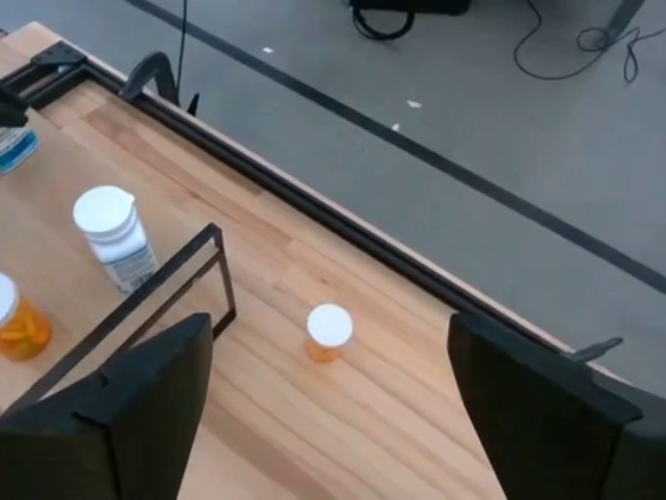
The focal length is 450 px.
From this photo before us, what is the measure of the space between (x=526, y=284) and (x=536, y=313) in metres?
0.105

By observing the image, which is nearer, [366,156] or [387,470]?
[387,470]

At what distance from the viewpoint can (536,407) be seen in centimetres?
7.7

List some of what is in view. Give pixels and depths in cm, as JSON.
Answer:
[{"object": "orange bottle", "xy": [328, 334], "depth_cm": 44.4}]

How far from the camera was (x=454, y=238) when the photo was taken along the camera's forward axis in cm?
162.9

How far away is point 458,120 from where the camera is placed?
1.954 meters

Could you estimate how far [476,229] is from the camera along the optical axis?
1.658 metres

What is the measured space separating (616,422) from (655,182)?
2.211 meters

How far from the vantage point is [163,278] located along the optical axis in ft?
1.073

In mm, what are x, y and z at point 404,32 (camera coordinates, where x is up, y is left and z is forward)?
(1027, -333, 2170)

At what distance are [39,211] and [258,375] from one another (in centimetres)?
26.7

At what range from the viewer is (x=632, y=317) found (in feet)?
5.063

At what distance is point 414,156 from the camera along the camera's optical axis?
1.817m

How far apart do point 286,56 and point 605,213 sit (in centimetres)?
147.1

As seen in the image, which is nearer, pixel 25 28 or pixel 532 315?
pixel 25 28

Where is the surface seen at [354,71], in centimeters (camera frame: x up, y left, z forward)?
(80.4, -9.2, 205.3)

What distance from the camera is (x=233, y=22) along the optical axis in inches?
85.28

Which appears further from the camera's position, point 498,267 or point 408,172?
point 408,172
